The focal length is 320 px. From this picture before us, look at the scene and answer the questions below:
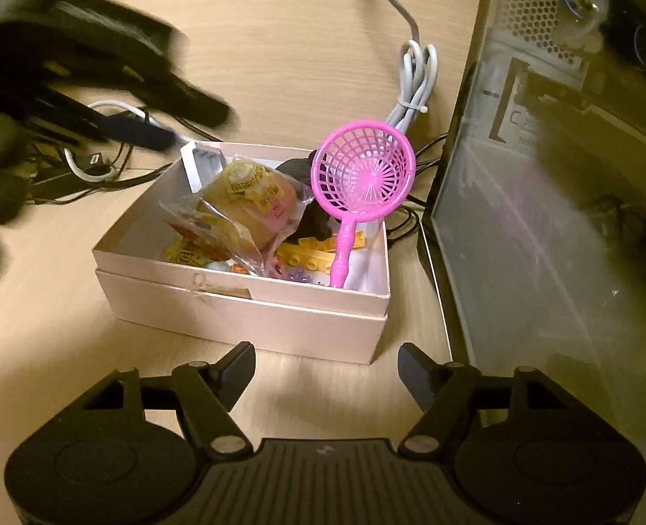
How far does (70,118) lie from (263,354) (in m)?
0.185

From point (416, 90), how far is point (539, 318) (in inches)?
9.39

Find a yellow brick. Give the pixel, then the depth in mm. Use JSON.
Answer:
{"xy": [312, 251], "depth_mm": 267}

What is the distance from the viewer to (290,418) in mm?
183

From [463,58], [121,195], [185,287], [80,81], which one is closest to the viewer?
[80,81]

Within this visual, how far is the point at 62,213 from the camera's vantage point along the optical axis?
312 mm

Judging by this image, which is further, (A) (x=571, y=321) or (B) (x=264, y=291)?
(B) (x=264, y=291)

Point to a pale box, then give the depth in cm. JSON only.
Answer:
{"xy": [242, 321], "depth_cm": 20.2}

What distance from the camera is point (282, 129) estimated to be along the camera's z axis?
1.175 feet

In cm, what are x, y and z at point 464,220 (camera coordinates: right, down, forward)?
(10.9, -3.3, 23.6)

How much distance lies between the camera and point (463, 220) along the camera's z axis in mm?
238

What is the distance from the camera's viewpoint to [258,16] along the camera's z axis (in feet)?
0.900

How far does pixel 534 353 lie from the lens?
12.8 centimetres

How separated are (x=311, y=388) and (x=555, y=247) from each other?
165 millimetres

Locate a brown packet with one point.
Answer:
(251, 203)

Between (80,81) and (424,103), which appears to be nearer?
(80,81)

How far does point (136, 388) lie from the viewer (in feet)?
0.232

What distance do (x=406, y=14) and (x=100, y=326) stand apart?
0.363 metres

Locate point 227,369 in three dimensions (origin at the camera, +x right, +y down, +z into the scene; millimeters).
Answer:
(-31, 34, 99)

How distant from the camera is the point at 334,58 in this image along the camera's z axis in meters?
0.302

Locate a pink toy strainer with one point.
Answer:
[365, 172]

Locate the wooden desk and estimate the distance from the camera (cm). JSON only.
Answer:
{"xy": [299, 40], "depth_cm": 29.1}
